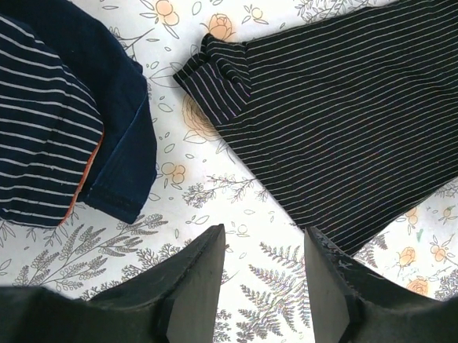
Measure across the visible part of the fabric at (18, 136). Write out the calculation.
Physical size ≈ 9.4 cm
Edge pixels: (18, 24), (18, 223)
Size in the image = 223 − 24 = 199 px
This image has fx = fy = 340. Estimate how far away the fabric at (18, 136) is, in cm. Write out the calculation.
Distance = focal length × physical size / size in the image = 340 × 9.4 / 199 = 16.1 cm
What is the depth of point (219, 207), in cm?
25.5
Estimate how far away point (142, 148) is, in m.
0.20
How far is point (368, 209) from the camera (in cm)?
29.1
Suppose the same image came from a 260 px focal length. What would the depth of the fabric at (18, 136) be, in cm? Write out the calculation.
Distance = focal length × physical size / size in the image = 260 × 9.4 / 199 = 12.3 cm
